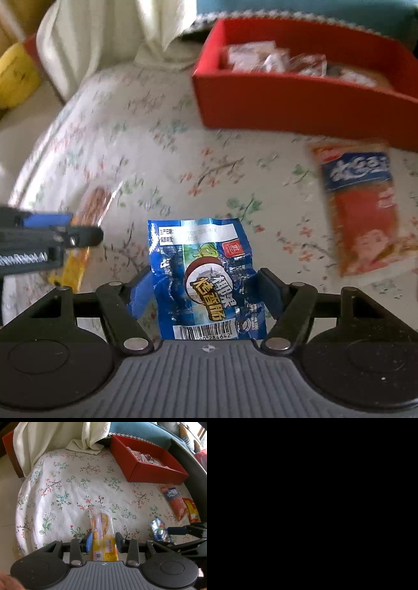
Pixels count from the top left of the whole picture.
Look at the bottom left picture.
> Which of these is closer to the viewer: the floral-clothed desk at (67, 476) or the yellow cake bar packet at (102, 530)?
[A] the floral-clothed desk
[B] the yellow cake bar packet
[B] the yellow cake bar packet
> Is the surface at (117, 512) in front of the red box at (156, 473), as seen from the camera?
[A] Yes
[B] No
[A] Yes
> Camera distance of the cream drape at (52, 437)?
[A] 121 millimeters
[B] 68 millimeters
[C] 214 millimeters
[C] 214 millimeters
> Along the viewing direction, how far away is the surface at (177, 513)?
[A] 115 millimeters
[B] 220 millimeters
[B] 220 millimeters
